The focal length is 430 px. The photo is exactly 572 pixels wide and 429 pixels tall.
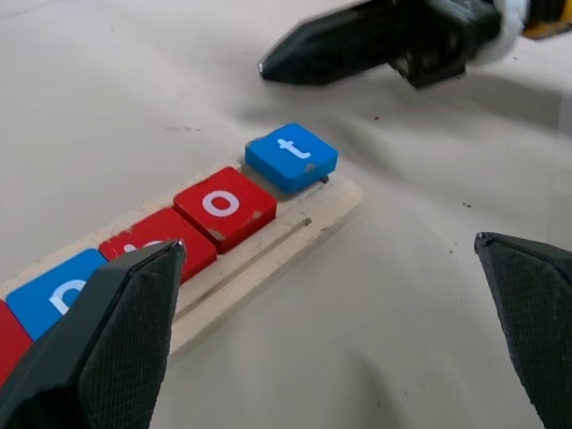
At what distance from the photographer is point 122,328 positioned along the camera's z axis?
0.226 feet

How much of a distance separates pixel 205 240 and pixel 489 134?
17.9 cm

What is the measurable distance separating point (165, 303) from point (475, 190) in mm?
168

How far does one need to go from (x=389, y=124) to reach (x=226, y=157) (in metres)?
0.096

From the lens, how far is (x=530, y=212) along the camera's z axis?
0.647 feet

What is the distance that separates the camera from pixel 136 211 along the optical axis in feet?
0.592

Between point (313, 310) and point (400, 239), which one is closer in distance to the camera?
point (313, 310)

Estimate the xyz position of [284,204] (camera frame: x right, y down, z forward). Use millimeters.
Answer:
(0, -4, 184)

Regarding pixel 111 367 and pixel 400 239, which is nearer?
pixel 111 367

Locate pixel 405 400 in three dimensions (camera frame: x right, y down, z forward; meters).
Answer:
(0.037, 0.058, 0.129)

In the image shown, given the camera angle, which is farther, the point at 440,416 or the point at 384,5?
the point at 384,5

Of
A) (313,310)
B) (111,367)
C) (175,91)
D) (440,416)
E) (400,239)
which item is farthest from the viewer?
(175,91)

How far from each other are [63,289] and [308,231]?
0.301 ft

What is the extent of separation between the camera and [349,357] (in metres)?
0.138

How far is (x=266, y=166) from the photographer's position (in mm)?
191

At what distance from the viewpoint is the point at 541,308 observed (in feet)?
0.251

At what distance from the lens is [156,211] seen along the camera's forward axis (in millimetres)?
166

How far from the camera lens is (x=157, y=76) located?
10.19 inches

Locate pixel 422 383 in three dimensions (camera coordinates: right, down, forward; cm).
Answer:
(4.4, 5.4, 13.3)

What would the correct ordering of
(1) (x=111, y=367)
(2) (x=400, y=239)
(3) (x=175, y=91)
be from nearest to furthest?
(1) (x=111, y=367) → (2) (x=400, y=239) → (3) (x=175, y=91)

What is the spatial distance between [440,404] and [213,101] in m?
0.190

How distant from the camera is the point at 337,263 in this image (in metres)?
0.166

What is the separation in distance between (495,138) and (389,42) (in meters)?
0.087
